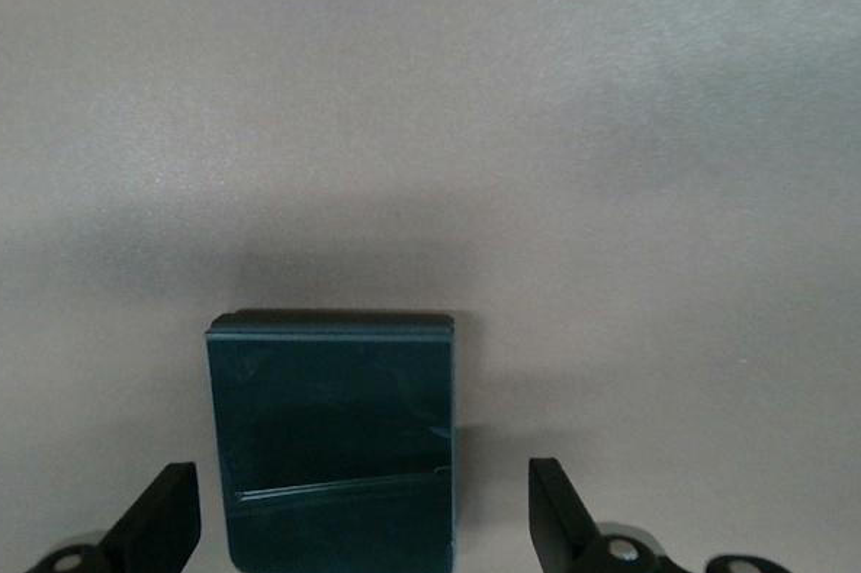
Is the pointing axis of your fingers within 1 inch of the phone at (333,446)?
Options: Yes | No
Yes
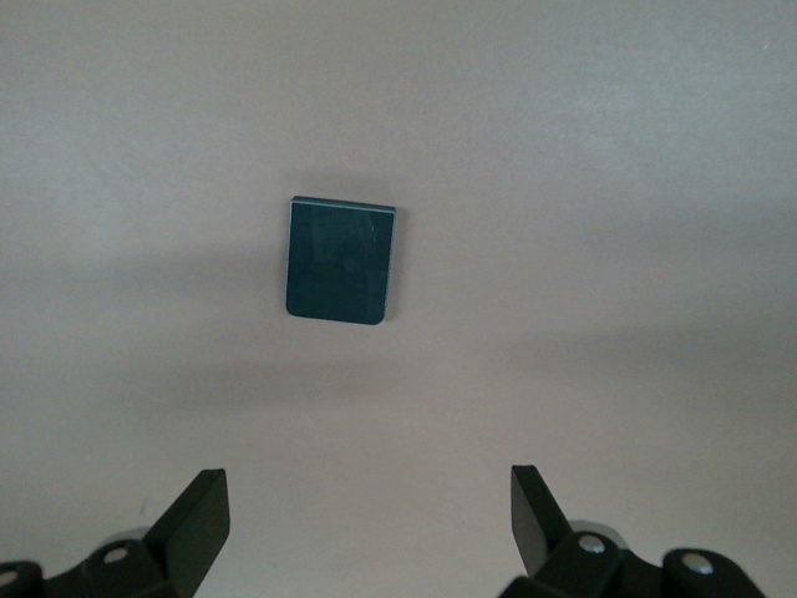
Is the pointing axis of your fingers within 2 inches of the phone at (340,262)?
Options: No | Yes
No
